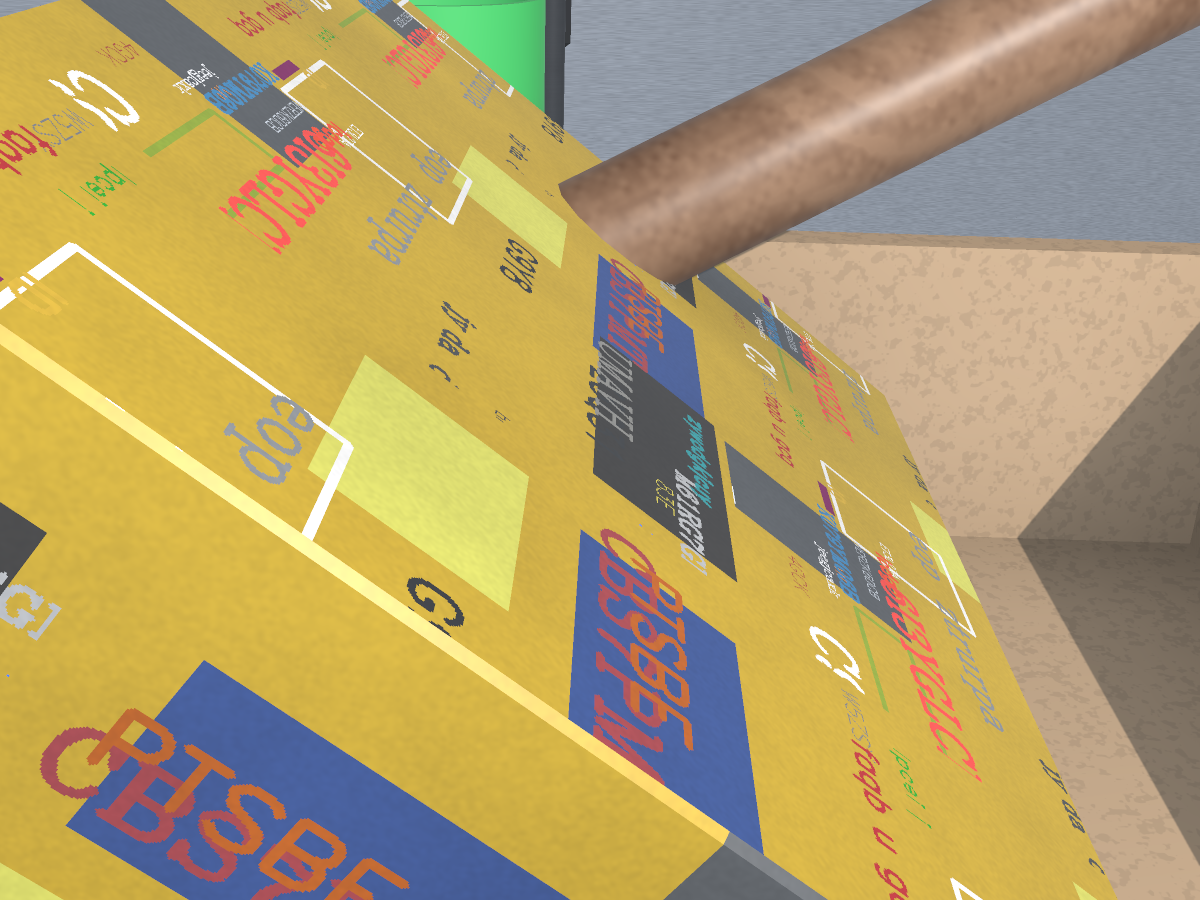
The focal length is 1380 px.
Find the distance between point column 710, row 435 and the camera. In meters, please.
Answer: 0.185
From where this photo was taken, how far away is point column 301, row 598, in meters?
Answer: 0.099
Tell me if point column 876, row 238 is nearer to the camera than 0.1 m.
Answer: no
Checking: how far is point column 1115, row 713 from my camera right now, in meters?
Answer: 0.270
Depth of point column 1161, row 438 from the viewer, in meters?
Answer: 0.326
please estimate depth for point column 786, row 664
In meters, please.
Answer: 0.142
